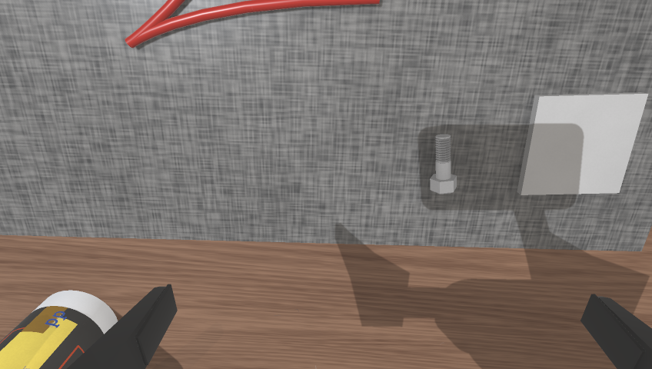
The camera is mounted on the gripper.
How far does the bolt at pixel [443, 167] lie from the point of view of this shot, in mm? 193 millimeters.
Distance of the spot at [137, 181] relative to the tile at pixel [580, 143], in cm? 24.3 centimeters.
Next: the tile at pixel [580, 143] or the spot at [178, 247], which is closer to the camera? The tile at pixel [580, 143].
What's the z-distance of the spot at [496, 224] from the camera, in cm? 21.7 centimeters.
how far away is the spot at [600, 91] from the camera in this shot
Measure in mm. 188 millimeters.
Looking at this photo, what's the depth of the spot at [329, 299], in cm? 23.8 centimeters.
